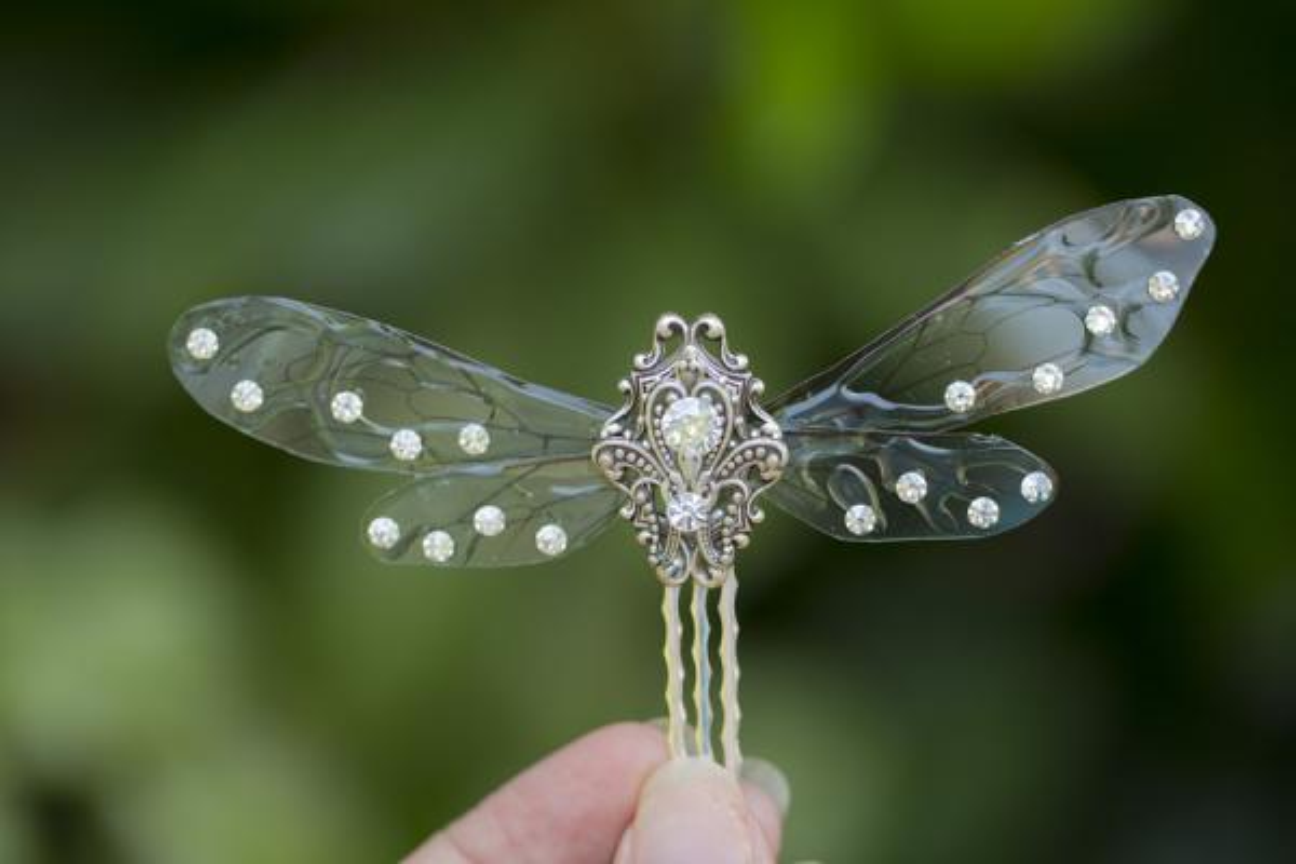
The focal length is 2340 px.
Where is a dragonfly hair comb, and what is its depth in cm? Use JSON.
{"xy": [707, 422], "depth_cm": 28.6}
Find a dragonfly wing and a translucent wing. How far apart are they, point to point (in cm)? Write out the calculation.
Dragonfly wing: at (1022, 327), depth ≈ 28.7 cm
Translucent wing: at (405, 426), depth ≈ 28.9 cm
Offset in the image plane ≈ 7.7 cm
Depth offset = 28.9 - 28.7 = 0.2 cm
Distance = sqrt(offset in the image plane^2 + depth offset^2) = sqrt(7.7^2 + 0.2^2) = 7.7 cm
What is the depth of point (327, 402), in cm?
28.8
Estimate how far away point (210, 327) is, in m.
0.28
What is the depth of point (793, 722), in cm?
37.3
